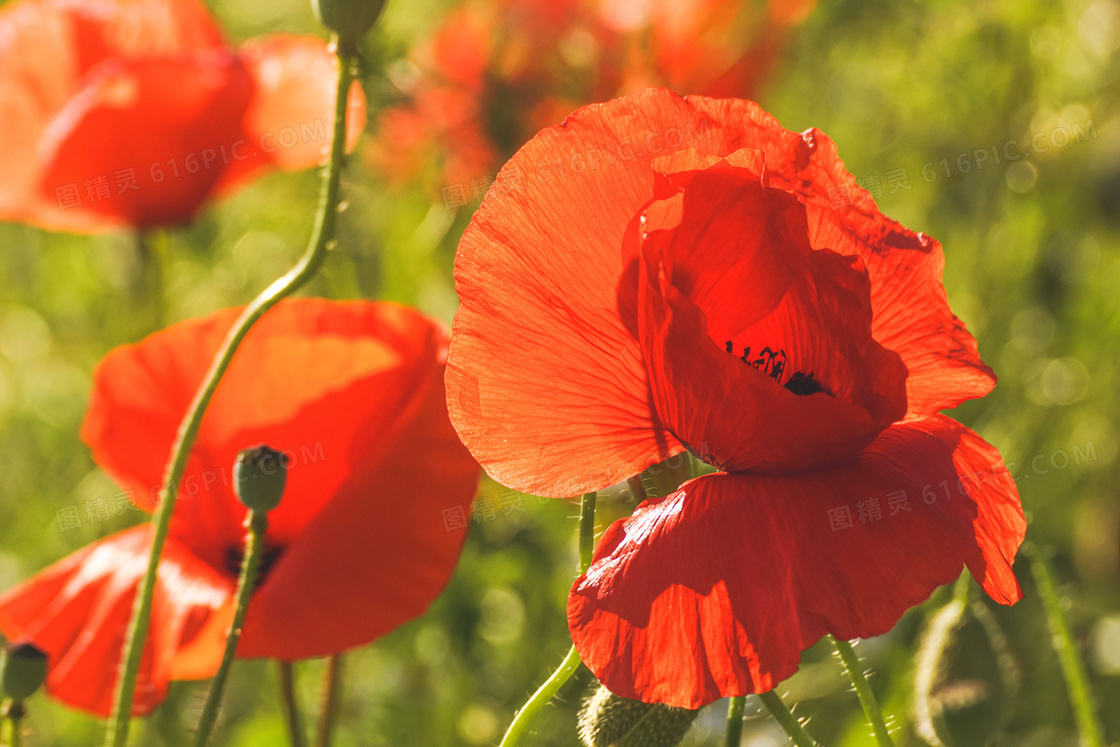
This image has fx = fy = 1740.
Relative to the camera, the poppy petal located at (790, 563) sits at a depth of 22.8 cm.
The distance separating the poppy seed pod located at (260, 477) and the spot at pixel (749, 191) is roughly 8.2 cm.
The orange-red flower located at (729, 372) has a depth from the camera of 23.2 cm.
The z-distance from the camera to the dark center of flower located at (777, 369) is 26.4 cm.
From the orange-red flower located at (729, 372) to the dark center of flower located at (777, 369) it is 3.3 cm.
